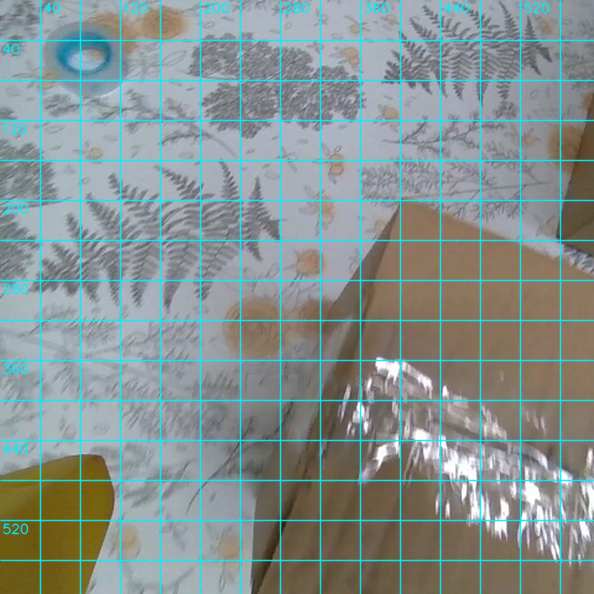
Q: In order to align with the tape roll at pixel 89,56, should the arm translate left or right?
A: Left.
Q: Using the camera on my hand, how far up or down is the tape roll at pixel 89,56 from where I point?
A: Up 7.8 cm.
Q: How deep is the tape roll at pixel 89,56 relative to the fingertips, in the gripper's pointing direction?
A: 30.3 cm.
